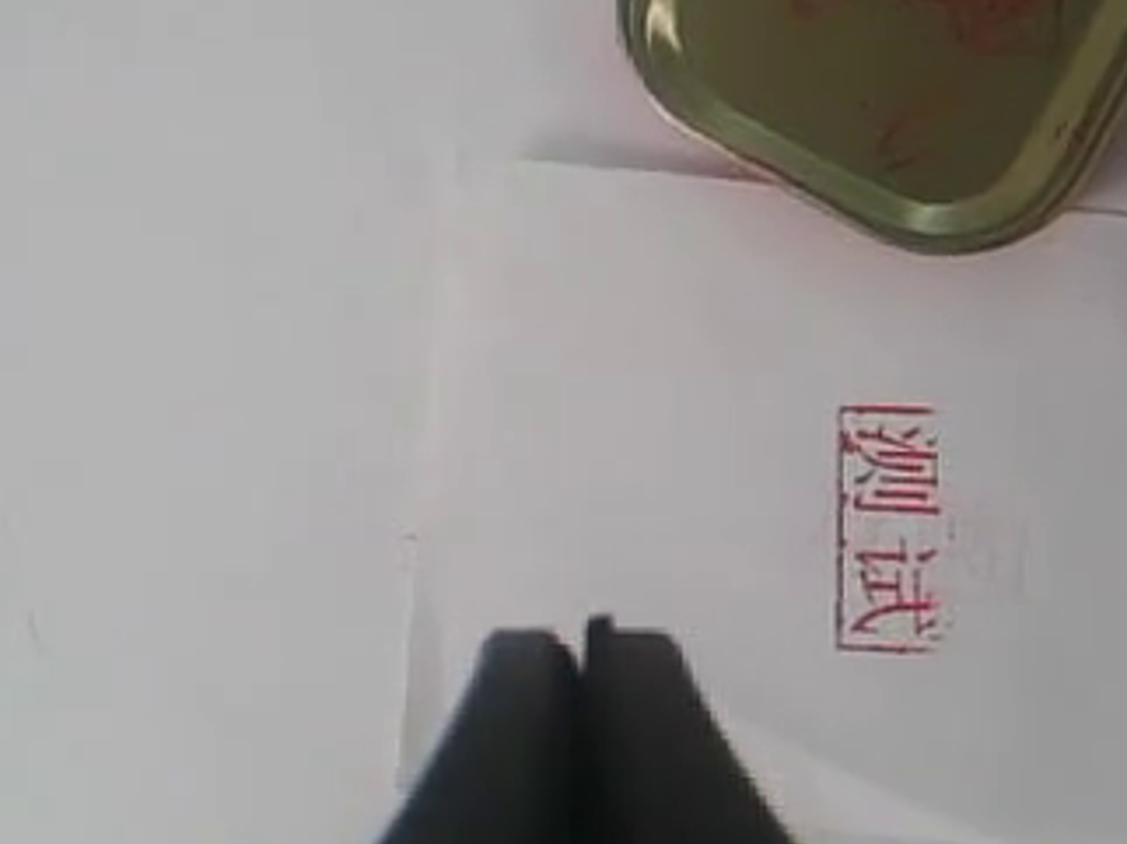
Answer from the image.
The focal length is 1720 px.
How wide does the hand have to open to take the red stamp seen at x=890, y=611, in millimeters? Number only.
17
